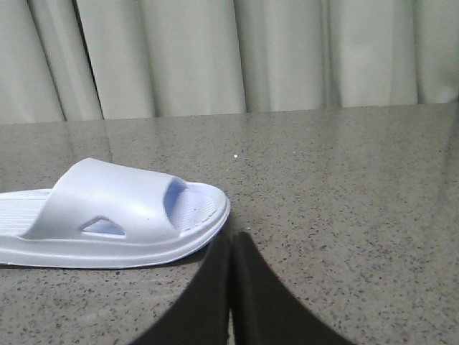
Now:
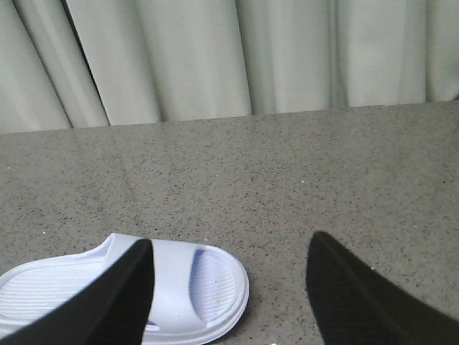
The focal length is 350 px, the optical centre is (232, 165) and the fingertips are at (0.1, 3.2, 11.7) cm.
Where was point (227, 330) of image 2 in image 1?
[202, 244]
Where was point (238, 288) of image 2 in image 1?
[218, 204]
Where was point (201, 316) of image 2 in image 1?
[174, 226]
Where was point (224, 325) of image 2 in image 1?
[199, 236]
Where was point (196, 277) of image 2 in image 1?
[175, 209]
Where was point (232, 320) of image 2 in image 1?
[209, 232]
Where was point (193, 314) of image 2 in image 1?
[165, 220]
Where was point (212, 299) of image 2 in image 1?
[190, 221]
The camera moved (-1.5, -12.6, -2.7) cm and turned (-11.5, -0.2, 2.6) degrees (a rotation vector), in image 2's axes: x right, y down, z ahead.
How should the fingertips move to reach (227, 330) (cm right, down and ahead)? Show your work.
In image 1: (202, 244)
Lens distortion: small
Corrected for the turn = (202, 244) rotated by (11.5, 0.2, -2.6) degrees = (206, 174)
Parallax in y = 174 - 330 = -156 px
Pixels from centre = 174 - 165 = 9 px
Depth = (focal length * move down - pixels from centre * move ahead) / parallax = (350 * (-12.6) - 9 * (-2.7)) / (-156) = (-4410 - (-24.3)) / (-156) = -4385.7 / (-156) = 28.1 cm
Right of the camera = (x - centre x) * depth / focal length = (227 - 232) * 28.1 / 350 = -0.4 cm
Down from the camera = (y - centre y) * depth / focal length = (330 - 165) * 28.1 / 350 = 13.2 cm
Offset = (right, down, depth) - fingertips = (-0.4, 13.2, 28.1) - (0.1, 3.2, 11.7) = (-0.5, 10.0, 16.4) cm
Between the fingers? no
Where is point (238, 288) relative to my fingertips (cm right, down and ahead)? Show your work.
In image 1: (218, 204)
Lens distortion: small
Corrected for the turn = (218, 204) rotated by (11.5, 0.2, -2.6) degrees = (219, 134)
Parallax in y = 134 - 288 = -154 px
Pixels from centre = 134 - 165 = -31 px
Depth = (focal length * move down - pixels from centre * move ahead) / parallax = (350 * (-12.6) - (-31) * (-2.7)) / (-154) = (-4410 - 83.7) / (-154) = -4493.7 / (-154) = 29.2 cm
Right of the camera = (x - centre x) * depth / focal length = (238 - 232) * 29.2 / 350 = 0.5 cm
Down from the camera = (y - centre y) * depth / focal length = (288 - 165) * 29.2 / 350 = 10.3 cm
Offset = (right, down, depth) - fingertips = (0.5, 10.3, 29.2) - (0.1, 3.2, 11.7) = (0.4, 7.1, 17.5) cm
Between the fingers? no
